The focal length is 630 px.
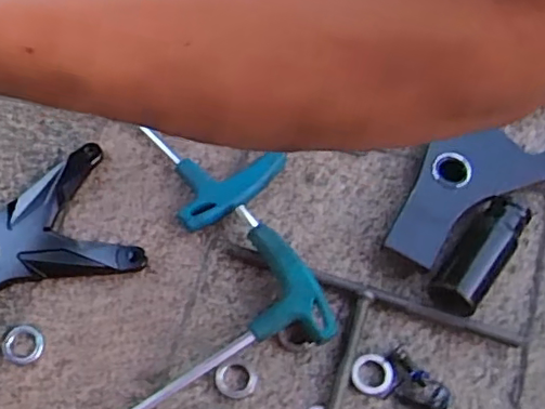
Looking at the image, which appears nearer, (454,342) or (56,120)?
(454,342)

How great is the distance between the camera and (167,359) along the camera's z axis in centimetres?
36.9

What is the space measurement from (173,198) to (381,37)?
249mm

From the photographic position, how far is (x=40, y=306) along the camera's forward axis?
381 millimetres

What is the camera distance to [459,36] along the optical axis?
18.9 cm

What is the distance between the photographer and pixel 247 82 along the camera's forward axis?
203mm

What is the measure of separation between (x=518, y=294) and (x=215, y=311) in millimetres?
186

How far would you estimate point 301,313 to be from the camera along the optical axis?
0.372m

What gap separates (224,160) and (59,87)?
9.59 inches

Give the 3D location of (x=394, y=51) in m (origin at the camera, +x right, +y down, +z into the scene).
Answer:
(0.035, -0.044, 0.193)

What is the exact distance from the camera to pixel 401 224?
1.262 ft

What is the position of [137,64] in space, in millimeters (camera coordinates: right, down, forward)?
(-42, -43, 197)

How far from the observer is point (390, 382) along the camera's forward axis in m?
0.364

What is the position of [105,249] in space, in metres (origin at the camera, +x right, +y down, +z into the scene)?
(-0.108, 0.029, 0.400)

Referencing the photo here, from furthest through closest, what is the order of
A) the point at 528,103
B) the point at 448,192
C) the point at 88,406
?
the point at 448,192, the point at 88,406, the point at 528,103

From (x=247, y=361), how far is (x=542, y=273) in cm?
19.1

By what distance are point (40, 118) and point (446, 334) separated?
308mm

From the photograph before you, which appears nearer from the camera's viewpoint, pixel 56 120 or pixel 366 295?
pixel 366 295

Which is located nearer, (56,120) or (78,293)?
(78,293)

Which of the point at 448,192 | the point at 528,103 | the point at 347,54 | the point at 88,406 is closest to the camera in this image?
the point at 347,54

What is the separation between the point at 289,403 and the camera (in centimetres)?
36.1

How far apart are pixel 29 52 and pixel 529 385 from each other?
32.5 cm

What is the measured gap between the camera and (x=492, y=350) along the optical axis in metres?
0.379
